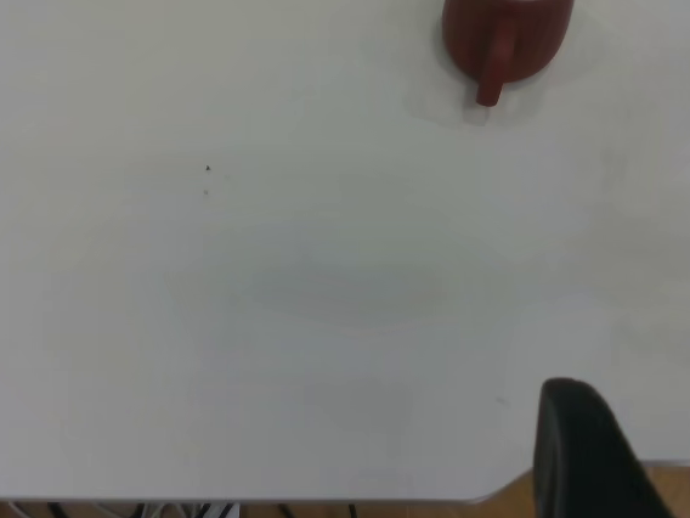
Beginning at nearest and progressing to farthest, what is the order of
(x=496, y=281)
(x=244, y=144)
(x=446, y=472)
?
1. (x=446, y=472)
2. (x=496, y=281)
3. (x=244, y=144)

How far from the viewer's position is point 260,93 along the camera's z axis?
22.71 inches

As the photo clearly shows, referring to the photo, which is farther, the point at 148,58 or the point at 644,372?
the point at 148,58

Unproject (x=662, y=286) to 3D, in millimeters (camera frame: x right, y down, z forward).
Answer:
(216, 19, 503)

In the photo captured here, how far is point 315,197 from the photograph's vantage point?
536mm

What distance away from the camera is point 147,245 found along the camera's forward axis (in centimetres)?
52.0

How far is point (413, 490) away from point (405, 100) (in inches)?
11.44

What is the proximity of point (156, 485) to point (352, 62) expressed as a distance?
13.52 inches

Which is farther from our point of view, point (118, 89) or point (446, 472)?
point (118, 89)

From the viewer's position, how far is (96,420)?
1.534 ft

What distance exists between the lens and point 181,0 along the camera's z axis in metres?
0.617

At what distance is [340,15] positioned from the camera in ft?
2.002

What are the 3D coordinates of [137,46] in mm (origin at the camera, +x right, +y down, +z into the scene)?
(-163, -167, 596)

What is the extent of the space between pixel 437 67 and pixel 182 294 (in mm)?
266

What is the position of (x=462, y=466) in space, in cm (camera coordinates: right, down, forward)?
(7.1, 12.6, 45.3)

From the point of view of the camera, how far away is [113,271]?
511 millimetres

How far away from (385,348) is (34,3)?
1.332 feet

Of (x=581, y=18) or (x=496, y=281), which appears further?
(x=581, y=18)

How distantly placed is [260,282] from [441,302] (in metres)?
0.124

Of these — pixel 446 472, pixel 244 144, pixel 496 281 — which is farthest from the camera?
pixel 244 144

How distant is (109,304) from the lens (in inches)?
19.73

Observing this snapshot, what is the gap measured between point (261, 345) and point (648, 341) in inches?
9.97

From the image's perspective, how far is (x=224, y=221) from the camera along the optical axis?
52.8 centimetres
